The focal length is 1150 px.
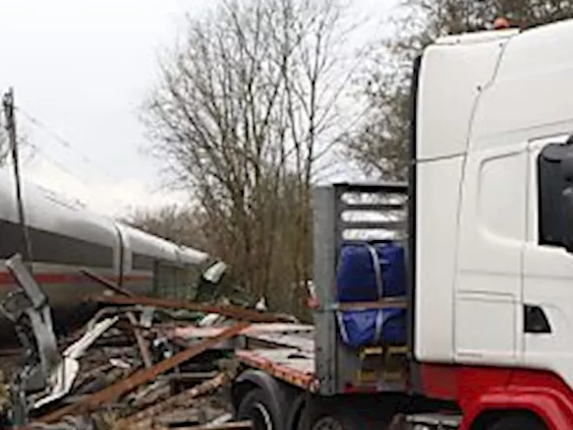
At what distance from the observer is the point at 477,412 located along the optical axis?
707cm

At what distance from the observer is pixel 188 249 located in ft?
154

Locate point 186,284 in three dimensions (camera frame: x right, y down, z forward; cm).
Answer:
(-346, 242, 3971)

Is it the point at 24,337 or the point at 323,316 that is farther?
the point at 24,337

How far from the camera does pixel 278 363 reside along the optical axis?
9.33m

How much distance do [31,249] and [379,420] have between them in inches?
518

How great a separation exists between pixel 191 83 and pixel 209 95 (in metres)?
0.80

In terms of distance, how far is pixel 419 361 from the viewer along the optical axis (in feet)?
25.3

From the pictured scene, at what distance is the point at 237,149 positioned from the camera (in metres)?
34.2

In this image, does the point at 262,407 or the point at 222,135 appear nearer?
the point at 262,407

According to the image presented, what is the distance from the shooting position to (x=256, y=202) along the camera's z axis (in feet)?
111

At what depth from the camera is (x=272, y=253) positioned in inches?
1322

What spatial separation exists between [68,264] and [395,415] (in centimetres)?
1595

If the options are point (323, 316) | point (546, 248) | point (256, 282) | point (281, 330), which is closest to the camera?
point (546, 248)

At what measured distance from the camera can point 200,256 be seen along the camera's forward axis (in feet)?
141

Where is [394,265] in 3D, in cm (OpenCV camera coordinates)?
(77, 36, 817)

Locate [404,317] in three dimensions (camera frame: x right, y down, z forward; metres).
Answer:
(0.83, 0.72, 8.02)

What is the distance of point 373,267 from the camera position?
26.7ft

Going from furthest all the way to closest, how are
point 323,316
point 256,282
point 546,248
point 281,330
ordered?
point 256,282 > point 281,330 > point 323,316 > point 546,248

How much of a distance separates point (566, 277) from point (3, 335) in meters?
14.5

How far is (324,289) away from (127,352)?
8015 mm

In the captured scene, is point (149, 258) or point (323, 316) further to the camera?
point (149, 258)

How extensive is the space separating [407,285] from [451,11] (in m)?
23.6
